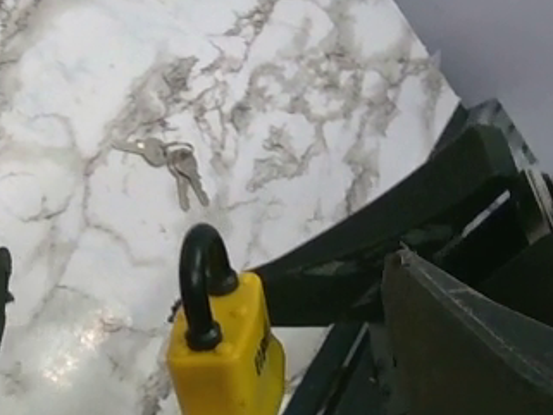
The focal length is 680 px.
Would a robot that picked up the key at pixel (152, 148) and carried it to the yellow-bodied padlock need to move it farther from the camera or closer to the camera?
closer

The yellow-bodied padlock remains still. In the picture, must the key travel down or up to get to it?
down

Would a rightward motion of the gripper carry it away from the key? (Y/N)
Y

